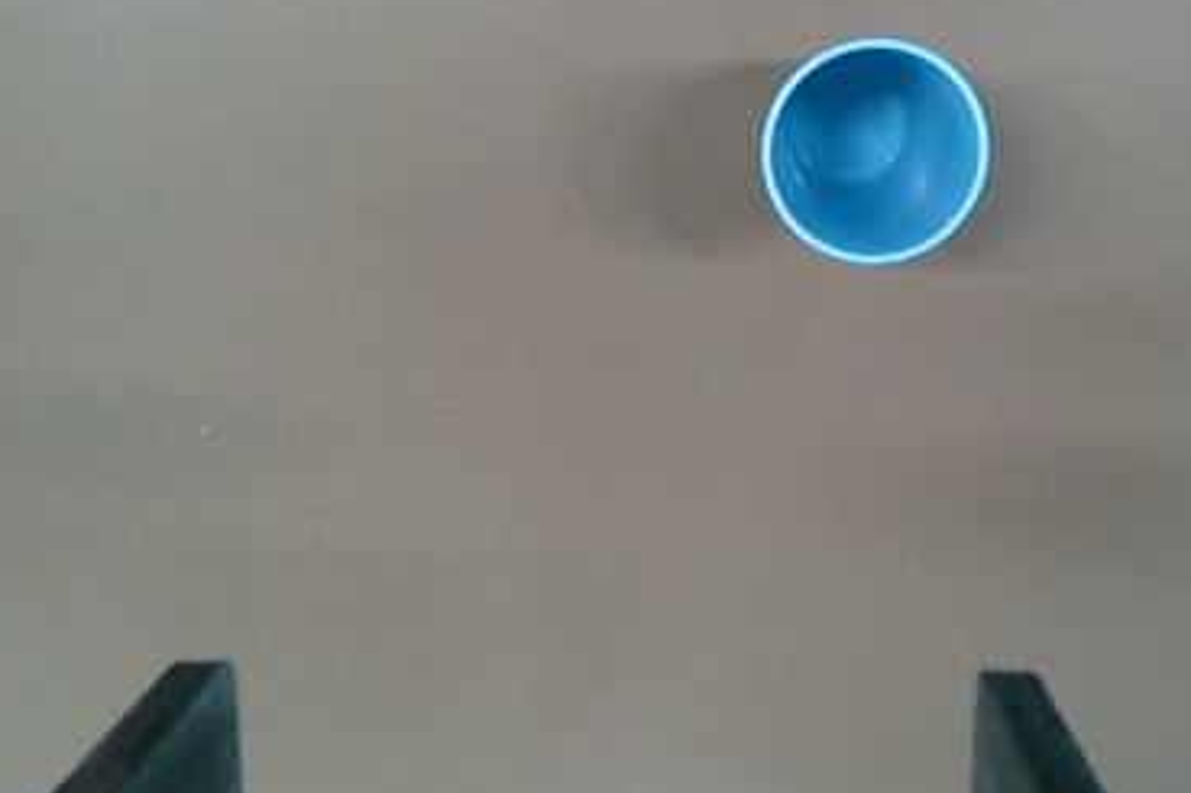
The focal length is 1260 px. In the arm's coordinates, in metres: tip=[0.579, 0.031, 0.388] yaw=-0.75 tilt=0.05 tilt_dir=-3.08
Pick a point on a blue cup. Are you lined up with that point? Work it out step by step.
Blue cup: at (875, 134)
Going straight down, the gripper lands at: (697, 245)
Error right in the image ≈ 0.077 m
Error up in the image ≈ 0.048 m
Image right, in the arm's axes = (cos(yaw), sin(yaw)) = (cos(-0.75), sin(-0.75)) = (0.732, -0.682)
Image up, in the arm's axes = (-sin(yaw), cos(yaw)) = (0.682, 0.732)
Move = error right × image right + error up × image up = 0.077 × (0.732, -0.682) + 0.048 × (0.682, 0.732) = (0.089, -0.017) m
Target = tip + move = (0.579, 0.031) + (0.089, -0.017) = (0.668, 0.014) m
Distance to move = √(0.089² + (-0.017)²) = 0.091 m
Lined up (within 0.02 m)? 0.091 ≥ 0.02, so no
